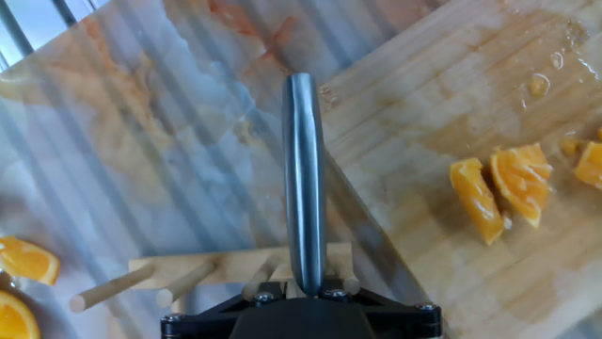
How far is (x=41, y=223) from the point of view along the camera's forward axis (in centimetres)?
30.9

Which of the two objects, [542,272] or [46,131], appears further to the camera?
[46,131]

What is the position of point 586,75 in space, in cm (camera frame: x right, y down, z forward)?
(19.8, -7.0, 29.8)

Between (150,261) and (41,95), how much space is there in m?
0.148

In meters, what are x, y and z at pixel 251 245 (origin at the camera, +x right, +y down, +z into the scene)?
(-0.038, 0.050, 0.307)

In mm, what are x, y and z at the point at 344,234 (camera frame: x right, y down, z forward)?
(29, 42, 308)

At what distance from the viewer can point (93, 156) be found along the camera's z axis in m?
0.312

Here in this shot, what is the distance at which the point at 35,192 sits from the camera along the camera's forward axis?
31.1cm

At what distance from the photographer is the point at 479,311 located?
29.1 centimetres

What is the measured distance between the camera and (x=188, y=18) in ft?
1.045

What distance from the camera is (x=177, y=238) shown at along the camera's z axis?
30.8 centimetres

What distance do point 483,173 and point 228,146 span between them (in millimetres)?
181

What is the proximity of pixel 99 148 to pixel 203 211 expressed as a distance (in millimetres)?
90

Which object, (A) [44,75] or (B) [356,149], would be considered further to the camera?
(A) [44,75]

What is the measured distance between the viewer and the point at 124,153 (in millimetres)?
312

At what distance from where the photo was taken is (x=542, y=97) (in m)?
0.297

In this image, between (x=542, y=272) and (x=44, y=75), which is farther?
(x=44, y=75)

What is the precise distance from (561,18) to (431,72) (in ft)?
0.332

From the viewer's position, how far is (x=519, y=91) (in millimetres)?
298

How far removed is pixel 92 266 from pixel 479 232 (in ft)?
0.897

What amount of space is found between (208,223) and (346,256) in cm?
10.2
